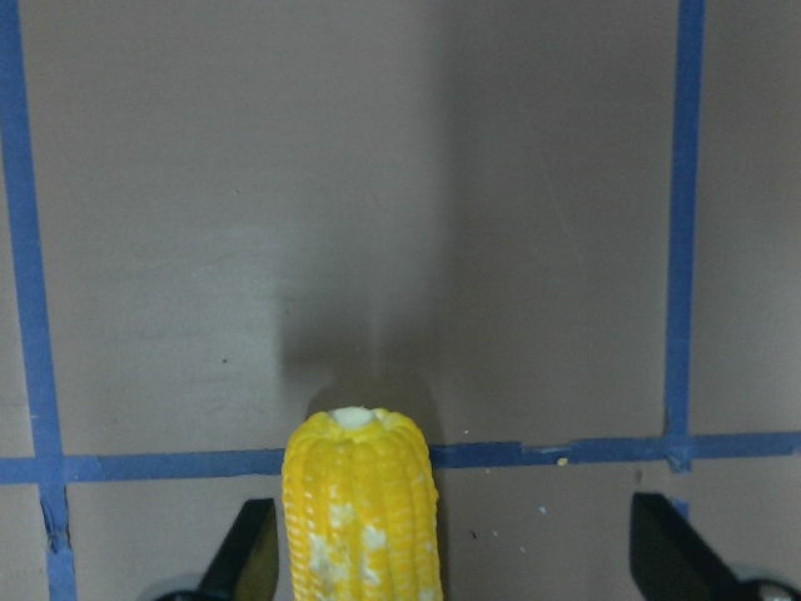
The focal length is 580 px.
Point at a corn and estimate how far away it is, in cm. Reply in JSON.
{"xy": [359, 493], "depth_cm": 17.6}
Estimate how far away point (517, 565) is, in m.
0.230
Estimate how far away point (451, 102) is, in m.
0.207
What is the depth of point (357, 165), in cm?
20.7
